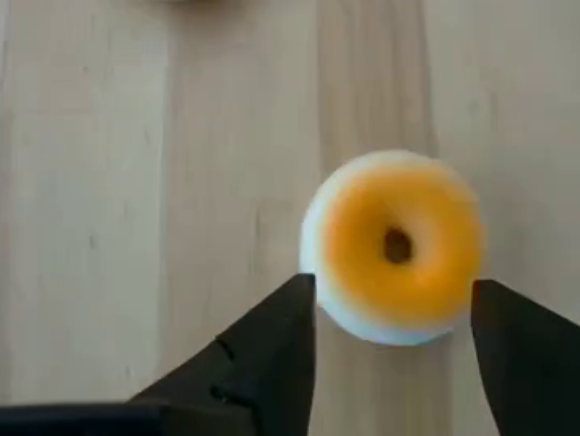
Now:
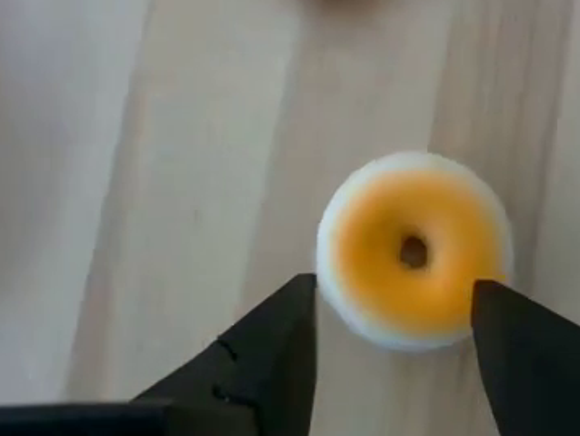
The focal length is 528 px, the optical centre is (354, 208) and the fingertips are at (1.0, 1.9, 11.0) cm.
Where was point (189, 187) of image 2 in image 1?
[80, 216]
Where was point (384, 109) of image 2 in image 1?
[270, 108]
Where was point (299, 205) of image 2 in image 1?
[206, 214]
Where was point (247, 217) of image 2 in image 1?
[152, 234]
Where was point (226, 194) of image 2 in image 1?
[124, 216]
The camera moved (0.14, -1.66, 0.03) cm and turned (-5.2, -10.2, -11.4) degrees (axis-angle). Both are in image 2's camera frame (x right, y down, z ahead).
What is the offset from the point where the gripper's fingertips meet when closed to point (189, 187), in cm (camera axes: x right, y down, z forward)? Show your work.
In image 1: (80, 216)
Lens distortion: small
Corrected for the turn = (80, 216) rotated by (5.2, 10.2, 11.4) degrees = (196, 127)
Disparity in y = 127 - 187 = -60 px
Pixels from centre = 127 - 208 = -81 px
Depth = (focal length * move down - pixels from centre * move ahead) / disparity = (528 * (-1.66) - (-81) * 0.03) / (-60) = (-876.48 - (-2.43)) / (-60) = -874.05 / (-60) = 14.6 cm
Right of the camera = (x - centre x) * depth / focal length = (189 - 354) * 14.6 / 528 = -4.6 cm
Down from the camera = (y - centre y) * depth / focal length = (187 - 208) * 14.6 / 528 = -0.6 cm
From the fingertips = (right, down, depth) - fingertips = (-4.6, -0.6, 14.6) - (1.0, 1.9, 11.0) = (-5.6, -2.5, 3.6) cm
Between the fingers? no
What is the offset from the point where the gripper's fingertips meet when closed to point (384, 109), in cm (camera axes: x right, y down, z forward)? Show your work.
In image 1: (270, 108)
Lens distortion: small
Corrected for the turn = (270, 108) rotated by (5.2, 10.2, 11.4) degrees = (390, 53)
Disparity in y = 53 - 109 = -56 px
Pixels from centre = 53 - 208 = -155 px
Depth = (focal length * move down - pixels from centre * move ahead) / disparity = (528 * (-1.66) - (-155) * 0.03) / (-56) = (-876.48 - (-4.65)) / (-56) = -871.83 / (-56) = 15.6 cm
Right of the camera = (x - centre x) * depth / focal length = (384 - 354) * 15.6 / 528 = 0.9 cm
Down from the camera = (y - centre y) * depth / focal length = (109 - 208) * 15.6 / 528 = -2.9 cm
From the fingertips = (right, down, depth) - fingertips = (0.9, -2.9, 15.6) - (1.0, 1.9, 11.0) = (-0.1, -4.8, 4.6) cm
Between the fingers? no
